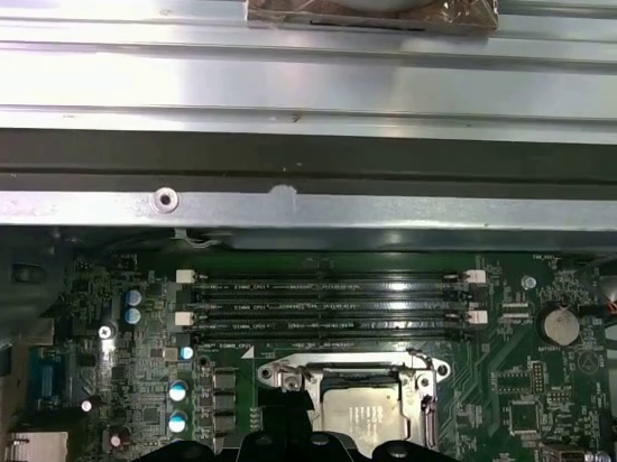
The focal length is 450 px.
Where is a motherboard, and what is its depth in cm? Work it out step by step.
Position in the image: (468, 357)
Endpoints: (32, 359), (607, 380)
Size in the image = sqrt((607 - 32)^2 + (380 - 359)^2) = 575 px
Actual size ≈ 30.9 cm
Depth = focal length * actual size / size in the image = 450 * 30.9 / 575 = 24.2 cm
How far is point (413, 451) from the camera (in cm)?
10.8
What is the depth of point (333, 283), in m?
0.239
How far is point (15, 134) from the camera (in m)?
0.086
